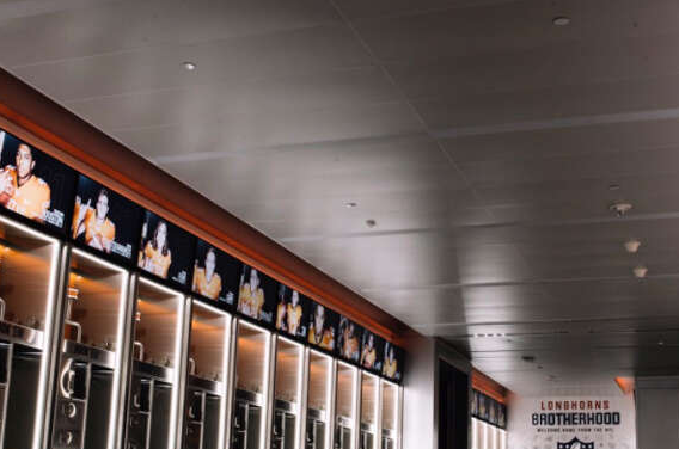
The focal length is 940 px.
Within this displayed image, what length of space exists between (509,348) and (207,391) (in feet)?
25.0

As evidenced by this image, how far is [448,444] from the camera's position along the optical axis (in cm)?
1647

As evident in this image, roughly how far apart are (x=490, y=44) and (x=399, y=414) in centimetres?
991

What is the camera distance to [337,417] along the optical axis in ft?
41.7

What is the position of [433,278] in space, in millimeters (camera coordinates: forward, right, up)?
(11636, 1167, -678)

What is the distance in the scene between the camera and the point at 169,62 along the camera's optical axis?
6340 millimetres

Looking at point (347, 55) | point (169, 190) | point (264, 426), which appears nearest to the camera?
point (347, 55)

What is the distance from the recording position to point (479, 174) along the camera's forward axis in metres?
8.11

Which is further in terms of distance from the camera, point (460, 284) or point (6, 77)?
point (460, 284)

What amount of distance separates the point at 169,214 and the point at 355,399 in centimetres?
523

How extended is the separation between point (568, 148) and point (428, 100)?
1.44m

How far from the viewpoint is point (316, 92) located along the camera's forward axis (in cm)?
666

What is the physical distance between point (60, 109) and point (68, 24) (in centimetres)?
185

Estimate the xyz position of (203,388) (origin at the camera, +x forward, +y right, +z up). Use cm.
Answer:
(963, -138, -168)

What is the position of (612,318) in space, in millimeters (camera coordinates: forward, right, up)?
(13577, 3995, -1371)

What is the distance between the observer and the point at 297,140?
297 inches

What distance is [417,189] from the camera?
8537 millimetres

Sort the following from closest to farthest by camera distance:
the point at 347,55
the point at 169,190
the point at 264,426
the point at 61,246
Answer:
the point at 347,55 → the point at 61,246 → the point at 169,190 → the point at 264,426

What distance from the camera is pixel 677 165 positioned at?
7.72 meters

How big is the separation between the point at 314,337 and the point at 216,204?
3010mm

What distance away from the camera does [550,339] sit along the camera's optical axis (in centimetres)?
1525

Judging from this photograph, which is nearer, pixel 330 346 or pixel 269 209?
pixel 269 209

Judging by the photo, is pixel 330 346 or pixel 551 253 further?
pixel 330 346
